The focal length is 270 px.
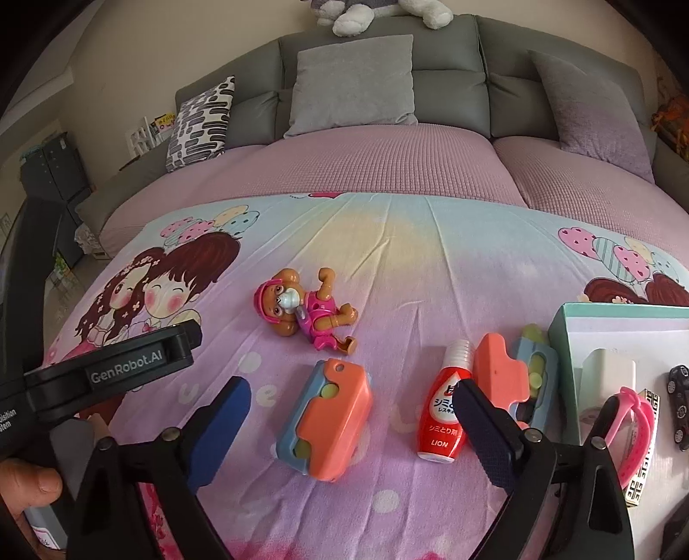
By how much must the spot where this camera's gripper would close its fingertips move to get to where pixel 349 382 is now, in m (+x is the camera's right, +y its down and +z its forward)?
(-0.001, 0.007, 0.014)

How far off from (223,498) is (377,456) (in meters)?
0.100

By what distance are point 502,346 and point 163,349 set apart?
17.4cm

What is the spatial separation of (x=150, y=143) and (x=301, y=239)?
1.819m

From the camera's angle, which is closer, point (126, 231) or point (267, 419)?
point (267, 419)

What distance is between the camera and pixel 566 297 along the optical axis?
0.543 feet

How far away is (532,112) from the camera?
1.621 feet

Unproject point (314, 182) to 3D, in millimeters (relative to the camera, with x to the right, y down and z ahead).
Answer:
(-59, -203, 408)

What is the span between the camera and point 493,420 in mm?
71

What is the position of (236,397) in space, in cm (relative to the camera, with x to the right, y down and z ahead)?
(-4.2, 3.5, 8.9)

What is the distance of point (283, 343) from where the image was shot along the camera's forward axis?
19.1cm

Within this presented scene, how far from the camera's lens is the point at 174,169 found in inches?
35.14

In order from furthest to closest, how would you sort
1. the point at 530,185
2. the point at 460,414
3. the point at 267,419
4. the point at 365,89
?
the point at 365,89
the point at 530,185
the point at 267,419
the point at 460,414

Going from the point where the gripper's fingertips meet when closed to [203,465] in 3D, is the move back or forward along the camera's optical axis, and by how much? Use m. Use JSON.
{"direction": "back", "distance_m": 0.071}

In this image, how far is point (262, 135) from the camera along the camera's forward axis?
0.867 meters

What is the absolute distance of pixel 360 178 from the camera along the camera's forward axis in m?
0.389

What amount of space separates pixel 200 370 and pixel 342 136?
605mm

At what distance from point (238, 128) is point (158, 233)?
29.99 inches

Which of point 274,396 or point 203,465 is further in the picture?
point 274,396

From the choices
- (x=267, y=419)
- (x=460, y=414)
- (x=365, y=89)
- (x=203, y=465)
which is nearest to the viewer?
(x=203, y=465)

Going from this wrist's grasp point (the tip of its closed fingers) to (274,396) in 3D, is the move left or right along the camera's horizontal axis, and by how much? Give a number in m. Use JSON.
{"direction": "left", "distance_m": 0.050}

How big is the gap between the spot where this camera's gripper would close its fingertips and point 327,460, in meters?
0.046

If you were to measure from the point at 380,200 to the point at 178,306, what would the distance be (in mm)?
264

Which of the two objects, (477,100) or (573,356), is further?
(477,100)

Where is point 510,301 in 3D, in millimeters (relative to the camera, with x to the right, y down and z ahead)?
(123, -2, 176)

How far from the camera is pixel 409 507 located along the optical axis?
0.105m

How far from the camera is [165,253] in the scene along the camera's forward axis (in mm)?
315
